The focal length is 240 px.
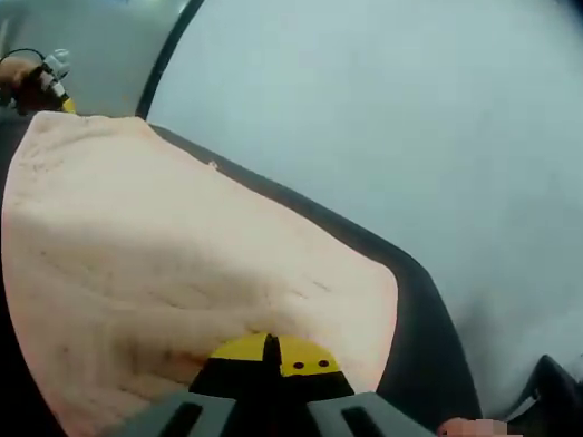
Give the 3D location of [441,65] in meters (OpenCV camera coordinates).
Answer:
(0.428, -0.429, 0.453)

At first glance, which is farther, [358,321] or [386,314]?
[386,314]

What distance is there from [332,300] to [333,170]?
0.492 meters

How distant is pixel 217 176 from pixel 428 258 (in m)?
0.537

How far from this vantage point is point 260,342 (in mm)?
95

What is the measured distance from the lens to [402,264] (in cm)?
42.9

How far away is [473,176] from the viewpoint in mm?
469

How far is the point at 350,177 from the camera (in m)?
0.603

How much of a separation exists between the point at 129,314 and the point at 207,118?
32.56 inches

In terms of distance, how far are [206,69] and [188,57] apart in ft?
0.546

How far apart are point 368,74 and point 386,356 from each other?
25.97 inches

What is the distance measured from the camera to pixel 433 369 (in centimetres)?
14.5

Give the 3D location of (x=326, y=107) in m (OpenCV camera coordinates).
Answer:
(0.100, -0.310, 0.604)

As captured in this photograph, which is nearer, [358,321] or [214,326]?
[214,326]

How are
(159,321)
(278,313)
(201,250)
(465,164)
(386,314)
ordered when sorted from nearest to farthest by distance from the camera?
(159,321)
(278,313)
(201,250)
(386,314)
(465,164)

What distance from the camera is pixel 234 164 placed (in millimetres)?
684

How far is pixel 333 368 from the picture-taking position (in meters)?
0.078

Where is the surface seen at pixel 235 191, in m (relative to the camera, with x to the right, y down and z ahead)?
(-0.078, -0.039, 0.323)

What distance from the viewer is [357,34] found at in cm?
53.1

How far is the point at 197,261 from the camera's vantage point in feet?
0.481

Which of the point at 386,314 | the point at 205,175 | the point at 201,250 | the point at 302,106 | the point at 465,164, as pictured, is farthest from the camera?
the point at 302,106

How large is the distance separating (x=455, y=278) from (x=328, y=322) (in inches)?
22.11

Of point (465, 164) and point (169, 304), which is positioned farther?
point (465, 164)
